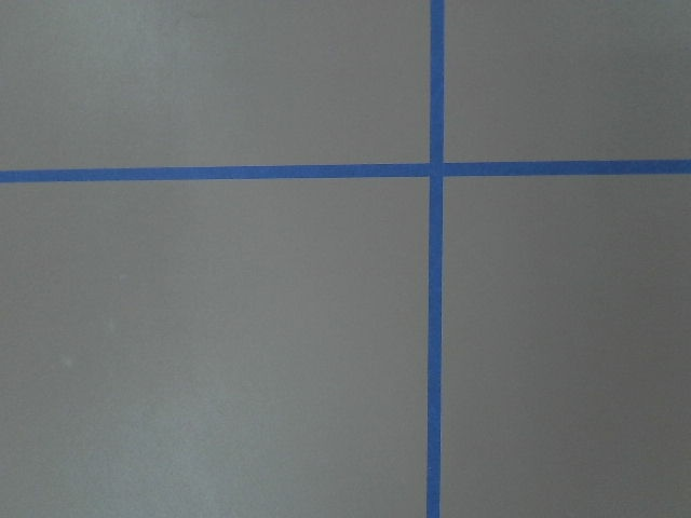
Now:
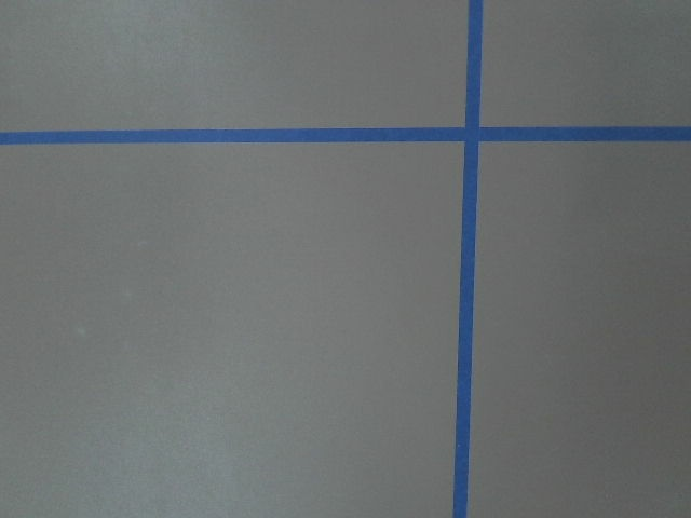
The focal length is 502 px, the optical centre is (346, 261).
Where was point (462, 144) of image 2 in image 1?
[427, 178]
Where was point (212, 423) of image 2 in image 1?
[195, 448]
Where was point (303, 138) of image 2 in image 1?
[277, 175]
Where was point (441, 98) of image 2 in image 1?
[406, 136]
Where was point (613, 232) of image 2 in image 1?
[572, 261]
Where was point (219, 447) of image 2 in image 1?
[202, 471]
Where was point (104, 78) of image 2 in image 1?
[86, 119]
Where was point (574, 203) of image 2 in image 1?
[535, 234]
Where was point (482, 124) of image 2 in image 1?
[445, 160]
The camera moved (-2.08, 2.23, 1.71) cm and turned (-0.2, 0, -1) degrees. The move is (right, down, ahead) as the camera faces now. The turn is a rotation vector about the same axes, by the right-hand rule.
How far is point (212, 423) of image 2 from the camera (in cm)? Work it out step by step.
In image 1: (195, 448)
Lens distortion: small
With the camera's turn undone = (195, 448) rotated by (0.2, 0, 1) degrees = (192, 443)
Parallax in x = 192 − 212 = -20 px
Pixels from centre = 192 − 346 = -154 px
Depth = (focal length × move right − pixels from centre × move ahead) / parallax = (502 × (-2.08) − (-154) × 1.71) / (-20) = (-1044.16 − (-263.34)) / (-20) = -780.82 / (-20) = 39.0 cm
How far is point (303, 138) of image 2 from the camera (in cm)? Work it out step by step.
In image 1: (277, 175)
Lens distortion: small
With the camera's turn undone = (277, 175) rotated by (0.2, 0, 1) degrees = (278, 172)
Parallax in y = 172 − 138 = 34 px
Pixels from centre = 172 − 261 = -89 px
Depth = (focal length × move down − pixels from centre × move ahead) / parallax = (502 × 2.23 − (-89) × 1.71) / 34 = (1119.46 − (-152.19)) / 34 = 1271.65 / 34 = 37.4 cm
